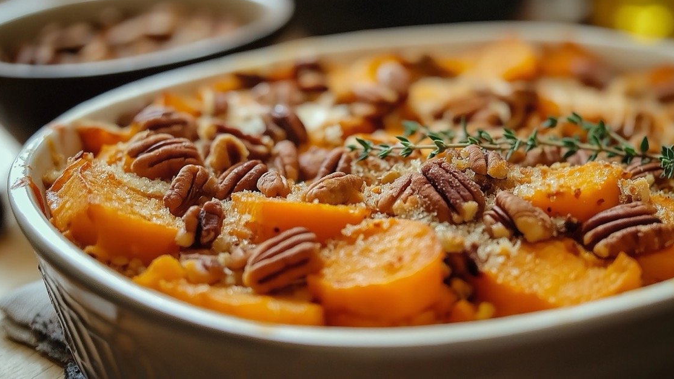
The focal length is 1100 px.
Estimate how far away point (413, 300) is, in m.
0.283
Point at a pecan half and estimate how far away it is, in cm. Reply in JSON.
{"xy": [628, 231], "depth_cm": 30.1}
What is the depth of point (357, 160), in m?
0.352
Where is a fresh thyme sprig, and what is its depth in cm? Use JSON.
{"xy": [534, 140], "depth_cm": 35.8}
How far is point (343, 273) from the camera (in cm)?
29.3
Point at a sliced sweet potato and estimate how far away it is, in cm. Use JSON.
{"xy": [227, 296], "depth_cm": 28.8}
